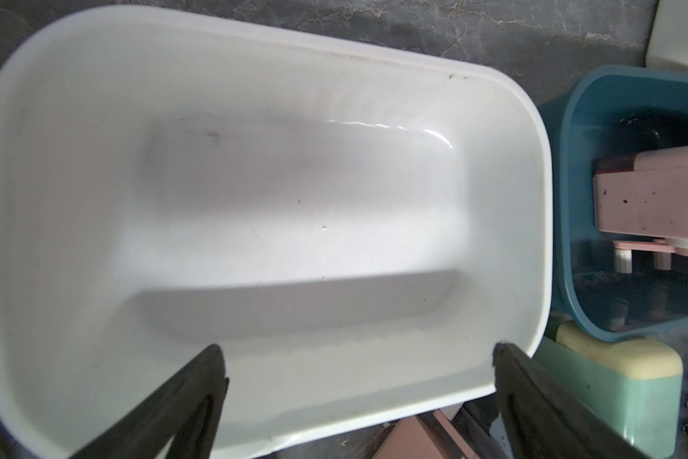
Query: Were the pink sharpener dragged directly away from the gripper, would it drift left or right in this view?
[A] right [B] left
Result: [A]
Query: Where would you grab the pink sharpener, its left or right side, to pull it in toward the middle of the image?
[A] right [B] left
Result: [B]
